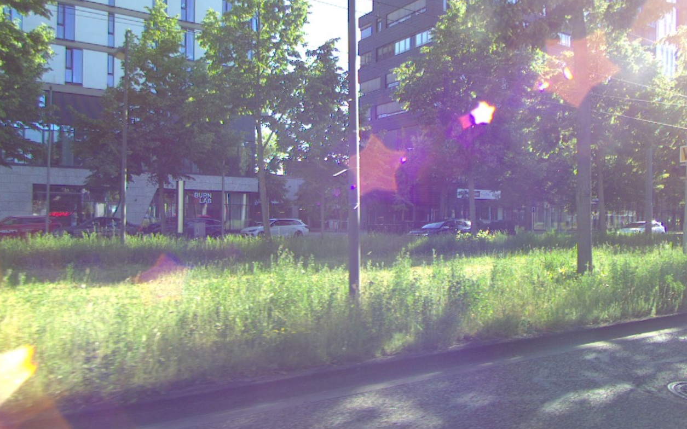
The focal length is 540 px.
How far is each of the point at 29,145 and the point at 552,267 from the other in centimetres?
2422

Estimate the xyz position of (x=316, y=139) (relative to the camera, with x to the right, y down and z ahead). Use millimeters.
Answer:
(-1623, -4121, 30777)

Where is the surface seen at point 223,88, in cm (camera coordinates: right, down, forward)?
(-394, -397, 1733)

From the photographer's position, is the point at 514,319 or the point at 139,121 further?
the point at 139,121

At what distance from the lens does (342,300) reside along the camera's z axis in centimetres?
597

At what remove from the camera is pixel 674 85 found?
3529 centimetres

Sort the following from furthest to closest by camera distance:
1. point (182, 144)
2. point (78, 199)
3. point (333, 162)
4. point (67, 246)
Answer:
1. point (78, 199)
2. point (333, 162)
3. point (182, 144)
4. point (67, 246)

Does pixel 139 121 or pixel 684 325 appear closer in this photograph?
pixel 684 325

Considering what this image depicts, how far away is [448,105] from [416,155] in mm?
17248

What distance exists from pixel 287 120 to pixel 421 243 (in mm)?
16774

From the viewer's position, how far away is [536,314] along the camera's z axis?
6.56 metres

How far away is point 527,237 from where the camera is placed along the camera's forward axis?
22803 mm

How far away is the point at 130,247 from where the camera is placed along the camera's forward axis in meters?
13.7

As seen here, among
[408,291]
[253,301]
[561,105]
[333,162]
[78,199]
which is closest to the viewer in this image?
[253,301]

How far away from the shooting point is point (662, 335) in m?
6.93

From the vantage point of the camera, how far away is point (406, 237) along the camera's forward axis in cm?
1918

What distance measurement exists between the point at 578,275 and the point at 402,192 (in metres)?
48.4

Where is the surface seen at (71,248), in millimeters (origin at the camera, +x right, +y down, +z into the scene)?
(-6711, 802, 12761)

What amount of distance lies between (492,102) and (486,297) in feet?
62.3

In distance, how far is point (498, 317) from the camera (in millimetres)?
6280

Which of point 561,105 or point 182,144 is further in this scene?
point 561,105

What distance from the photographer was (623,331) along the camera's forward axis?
7.00 meters

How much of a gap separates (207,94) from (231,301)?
13.7 meters
